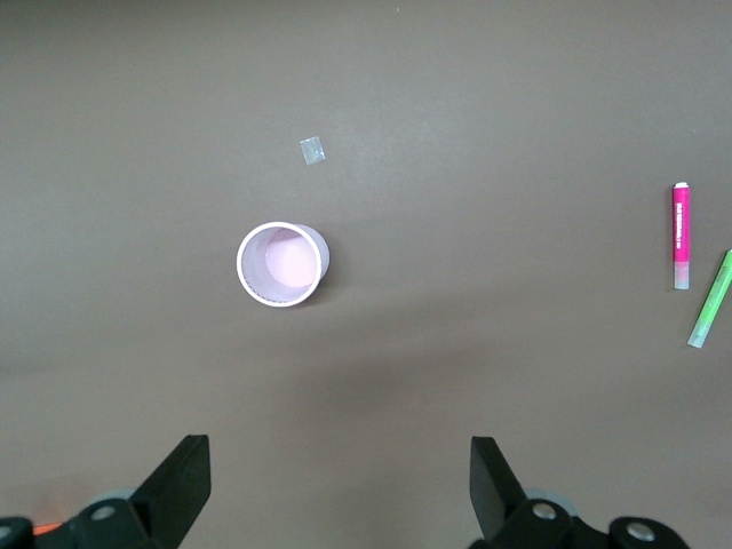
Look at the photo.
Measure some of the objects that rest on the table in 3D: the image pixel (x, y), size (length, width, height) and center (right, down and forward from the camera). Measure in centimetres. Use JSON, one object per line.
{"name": "white cup", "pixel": [280, 264], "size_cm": [9.3, 8.8, 9.8], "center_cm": [-8.8, -1.4, 51.2]}

